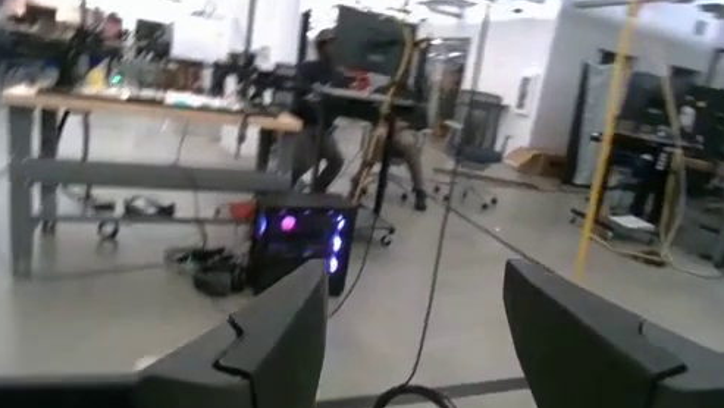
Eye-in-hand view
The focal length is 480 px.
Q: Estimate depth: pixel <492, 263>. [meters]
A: around 3.21 m
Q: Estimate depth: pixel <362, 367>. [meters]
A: around 1.89 m
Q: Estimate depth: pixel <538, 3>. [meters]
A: around 5.51 m
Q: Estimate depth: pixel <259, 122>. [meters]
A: around 2.28 m
